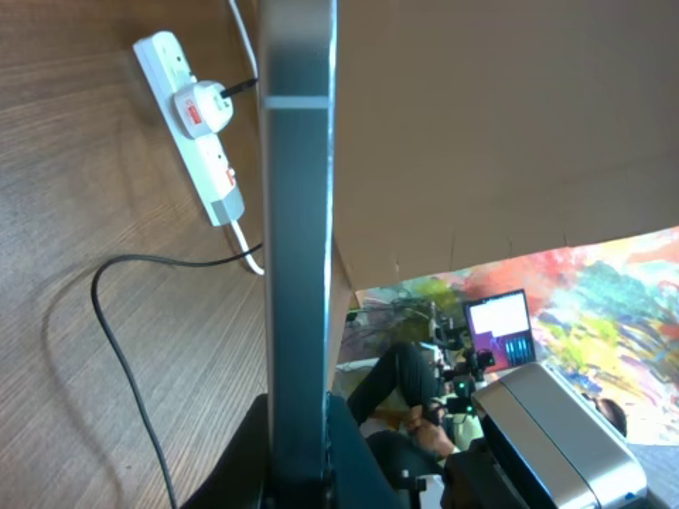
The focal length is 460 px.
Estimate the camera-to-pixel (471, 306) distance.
Around 7.5ft.
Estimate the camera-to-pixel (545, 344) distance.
Around 7.7ft.
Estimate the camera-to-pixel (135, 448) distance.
Around 1.1ft.
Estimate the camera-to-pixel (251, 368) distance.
Around 1.7ft.
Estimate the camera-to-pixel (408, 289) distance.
Around 8.0ft.
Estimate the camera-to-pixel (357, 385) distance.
Around 7.2ft.
